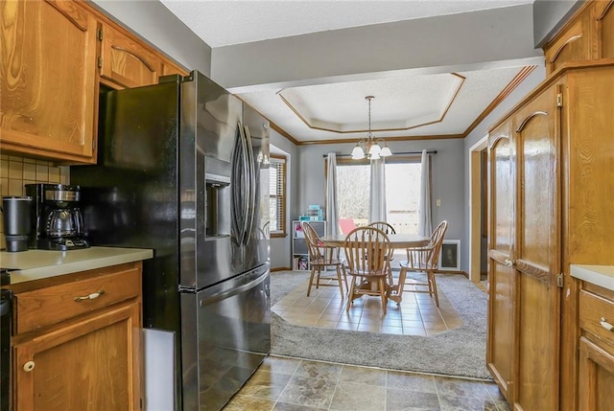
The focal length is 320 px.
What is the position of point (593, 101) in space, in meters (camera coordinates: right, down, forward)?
(1.05, -0.38, 1.16)

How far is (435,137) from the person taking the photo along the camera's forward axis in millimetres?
5547

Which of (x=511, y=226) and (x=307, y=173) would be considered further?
(x=307, y=173)

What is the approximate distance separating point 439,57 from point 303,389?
7.68 feet

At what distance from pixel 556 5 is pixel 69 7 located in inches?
99.9

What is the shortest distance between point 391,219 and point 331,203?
1.17 meters

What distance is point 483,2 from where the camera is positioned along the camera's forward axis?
1.98m

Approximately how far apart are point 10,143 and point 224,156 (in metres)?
0.88

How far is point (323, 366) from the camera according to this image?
2250mm

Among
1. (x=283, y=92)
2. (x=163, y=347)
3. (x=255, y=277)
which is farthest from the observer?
(x=283, y=92)

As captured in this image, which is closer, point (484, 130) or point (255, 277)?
point (255, 277)

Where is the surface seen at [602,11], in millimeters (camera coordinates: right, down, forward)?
(1411, -932, 1513)

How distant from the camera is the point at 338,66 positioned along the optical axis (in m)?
2.31

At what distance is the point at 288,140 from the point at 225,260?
4.17 metres

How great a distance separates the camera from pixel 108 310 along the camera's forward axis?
1.35 metres

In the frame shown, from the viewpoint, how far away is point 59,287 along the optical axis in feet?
3.72

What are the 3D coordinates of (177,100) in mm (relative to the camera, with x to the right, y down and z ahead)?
(-643, -522, 1563)

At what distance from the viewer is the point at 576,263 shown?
1163 millimetres

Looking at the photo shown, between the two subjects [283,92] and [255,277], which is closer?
[255,277]

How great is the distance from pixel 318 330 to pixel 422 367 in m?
0.96

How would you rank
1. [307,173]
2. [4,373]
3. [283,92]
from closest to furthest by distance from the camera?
[4,373] < [283,92] < [307,173]

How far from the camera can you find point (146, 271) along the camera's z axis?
1.59 m

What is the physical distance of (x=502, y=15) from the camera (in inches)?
80.5
